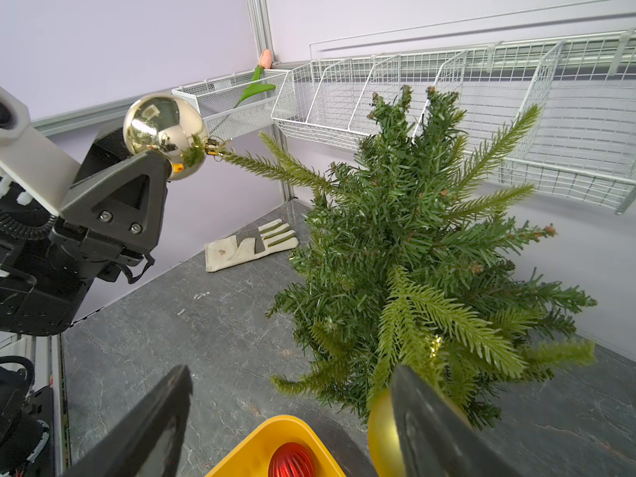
Are both of these false from the camera's view: 'the gold bauble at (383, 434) is right of the gripper' and 'the gripper is left of the gold bauble'?
no
If I tell someone to run a cable straight from the camera to one object, which needs more cable, the red ornament or the gold bauble?
the red ornament
Suppose scene points in front of the lens get negative z values. Which object's z is the maximum of the two, the gold bauble or the red ornament?
the gold bauble
